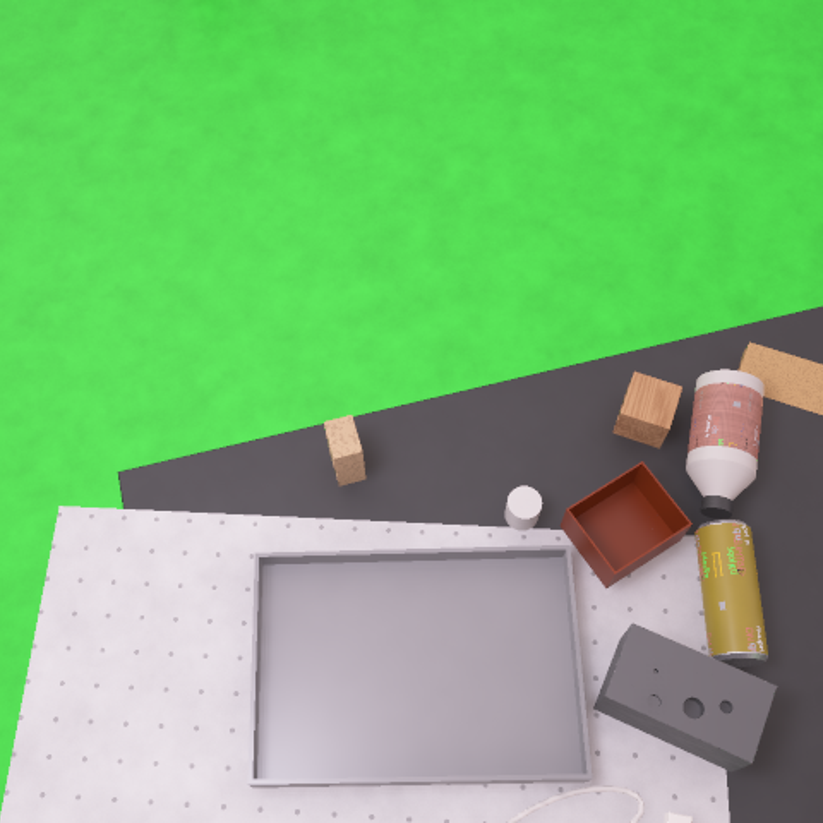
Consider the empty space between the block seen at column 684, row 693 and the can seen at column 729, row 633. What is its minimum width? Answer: 0.9 cm
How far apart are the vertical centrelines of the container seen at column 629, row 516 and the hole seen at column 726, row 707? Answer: 19.5 cm
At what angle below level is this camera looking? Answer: 66°
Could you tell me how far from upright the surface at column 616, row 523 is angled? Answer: 90°
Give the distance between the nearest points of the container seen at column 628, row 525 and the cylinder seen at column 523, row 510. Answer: 2.3 cm
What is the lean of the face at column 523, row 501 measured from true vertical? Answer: 90°
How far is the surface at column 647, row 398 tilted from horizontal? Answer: 0°
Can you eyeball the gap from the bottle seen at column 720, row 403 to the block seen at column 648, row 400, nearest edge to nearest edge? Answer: 1.6 cm
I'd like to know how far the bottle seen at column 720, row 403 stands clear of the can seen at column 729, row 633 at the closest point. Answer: 0.8 cm
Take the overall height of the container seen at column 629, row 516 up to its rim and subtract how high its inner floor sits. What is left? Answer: 5.1 cm
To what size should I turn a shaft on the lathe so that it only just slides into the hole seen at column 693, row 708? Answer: 1.9 cm
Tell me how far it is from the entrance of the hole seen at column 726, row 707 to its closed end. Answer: 0.9 cm
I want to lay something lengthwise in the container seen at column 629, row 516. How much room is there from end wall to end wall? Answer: 8.9 cm
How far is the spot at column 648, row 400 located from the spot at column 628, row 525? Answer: 12.9 cm
